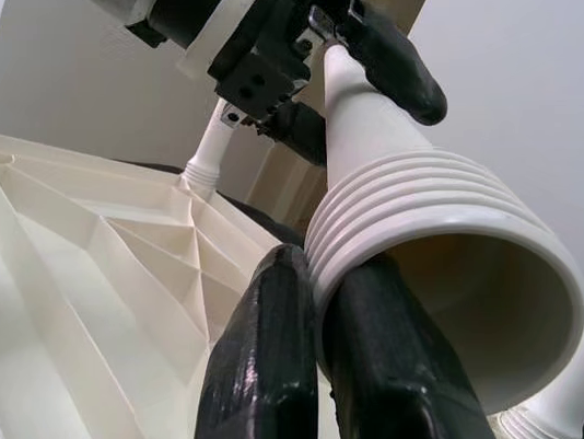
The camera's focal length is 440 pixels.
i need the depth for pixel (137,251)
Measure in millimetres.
309 millimetres
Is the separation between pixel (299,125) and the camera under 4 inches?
Nope
